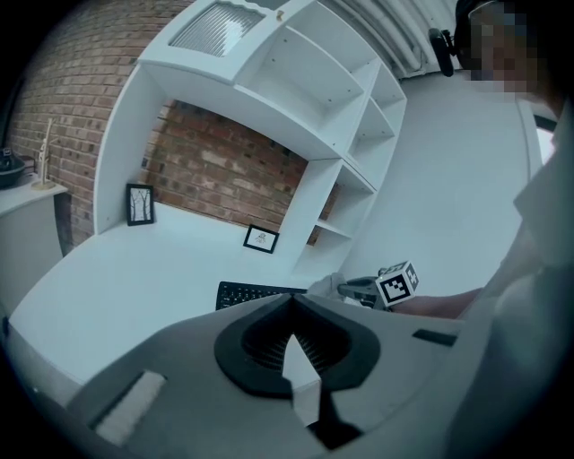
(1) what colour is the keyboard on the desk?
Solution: black
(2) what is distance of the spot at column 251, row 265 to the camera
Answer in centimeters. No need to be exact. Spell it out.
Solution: Fifty-one centimetres
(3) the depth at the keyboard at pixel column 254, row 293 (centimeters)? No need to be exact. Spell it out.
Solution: Thirty-five centimetres
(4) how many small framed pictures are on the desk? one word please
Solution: two
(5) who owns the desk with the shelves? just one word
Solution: unknown
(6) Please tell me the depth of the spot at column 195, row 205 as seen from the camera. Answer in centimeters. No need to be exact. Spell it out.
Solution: Fifty-seven centimetres
